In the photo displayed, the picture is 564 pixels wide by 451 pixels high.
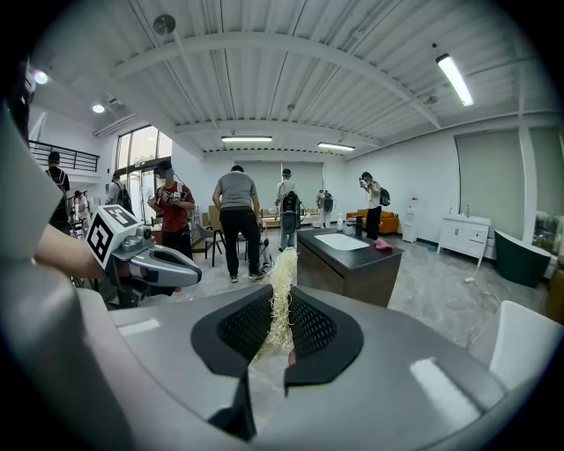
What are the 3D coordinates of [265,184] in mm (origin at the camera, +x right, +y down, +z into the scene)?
(-689, -1321, 4833)

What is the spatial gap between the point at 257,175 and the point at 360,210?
4072 millimetres

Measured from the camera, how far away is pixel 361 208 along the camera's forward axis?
464.6 cm

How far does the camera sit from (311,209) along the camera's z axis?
17.415ft

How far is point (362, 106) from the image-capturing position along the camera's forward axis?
1876mm

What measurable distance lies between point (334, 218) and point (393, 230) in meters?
2.445

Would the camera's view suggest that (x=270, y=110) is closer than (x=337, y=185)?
Yes

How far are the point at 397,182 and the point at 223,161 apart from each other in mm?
5671

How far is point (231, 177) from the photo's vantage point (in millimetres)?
1493

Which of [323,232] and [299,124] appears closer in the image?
[323,232]

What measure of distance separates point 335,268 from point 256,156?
478.0cm

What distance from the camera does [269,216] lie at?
4844mm

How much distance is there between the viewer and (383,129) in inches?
101.78

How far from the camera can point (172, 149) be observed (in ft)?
12.015

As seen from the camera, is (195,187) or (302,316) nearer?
(302,316)

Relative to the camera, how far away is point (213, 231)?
6.744 feet

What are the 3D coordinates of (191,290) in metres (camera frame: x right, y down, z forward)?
(-1.201, 0.915, 1.405)
